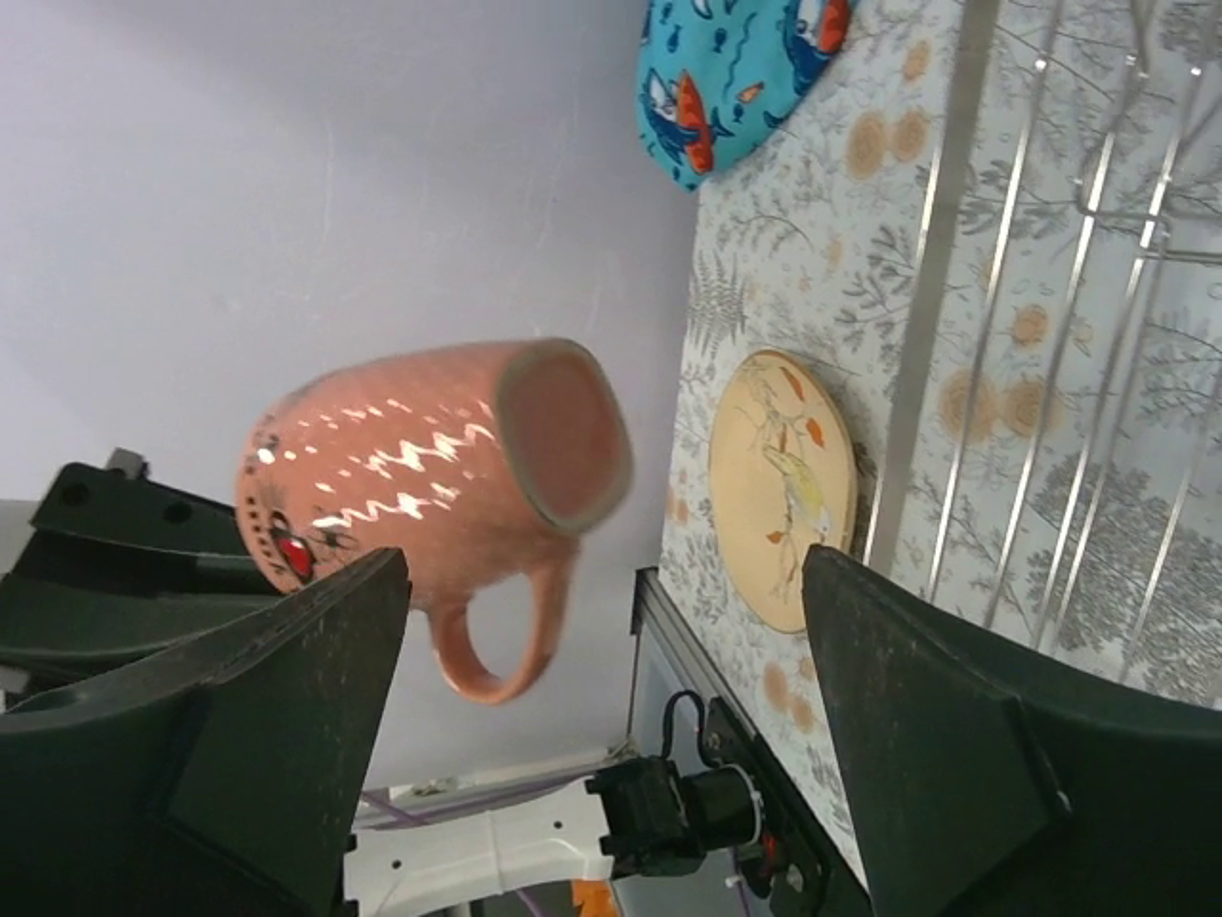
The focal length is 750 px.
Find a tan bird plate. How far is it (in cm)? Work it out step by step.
Position in the image: (783, 472)
Opposite edges: (782, 354), (782, 631)
Apparent span = 631 - 354 = 277 px
Actual span ~ 19.9 cm
Distance from the camera = focal length * actual span / apparent span = 750 * 19.9 / 277 = 53.9 cm
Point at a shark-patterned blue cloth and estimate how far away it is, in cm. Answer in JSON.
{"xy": [728, 67], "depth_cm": 53.2}
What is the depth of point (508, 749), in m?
0.96
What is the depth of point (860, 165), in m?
0.47
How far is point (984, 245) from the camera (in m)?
0.38
